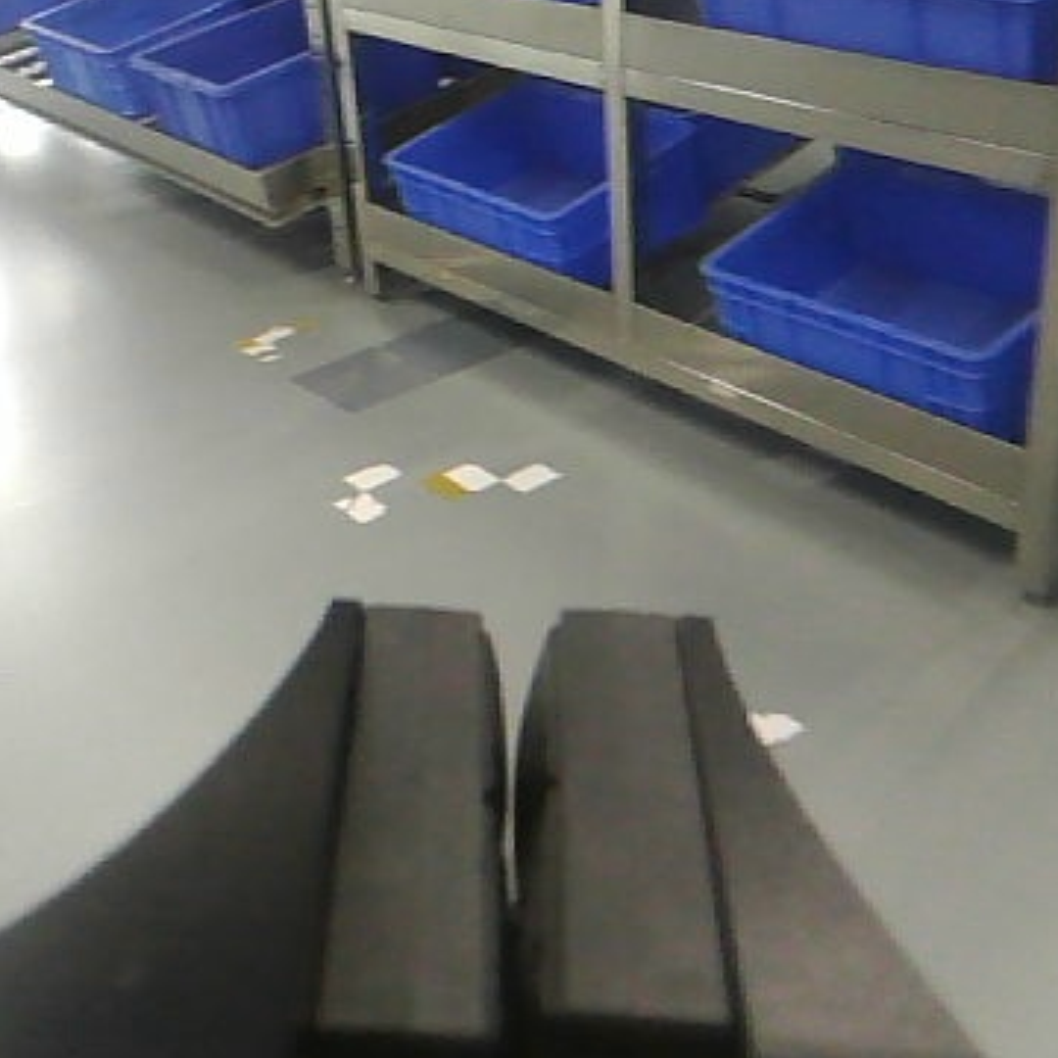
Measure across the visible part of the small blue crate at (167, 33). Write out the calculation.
True size ≈ 40.6 cm
Edges: (53, 81), (240, 4)
Apparent size = √((240 − 53)² + (81 − 4)²) = 202 px
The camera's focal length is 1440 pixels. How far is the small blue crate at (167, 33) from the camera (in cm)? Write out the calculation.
Distance = focal length × true size / apparent size = 1440 × 40.6 / 202 = 289.4 cm
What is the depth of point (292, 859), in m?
0.085
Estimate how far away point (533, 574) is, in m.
1.776
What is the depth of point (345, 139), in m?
2.456
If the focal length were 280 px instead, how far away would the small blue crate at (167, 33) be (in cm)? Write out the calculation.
Distance = focal length × true size / apparent size = 280 × 40.6 / 202 = 56.3 cm
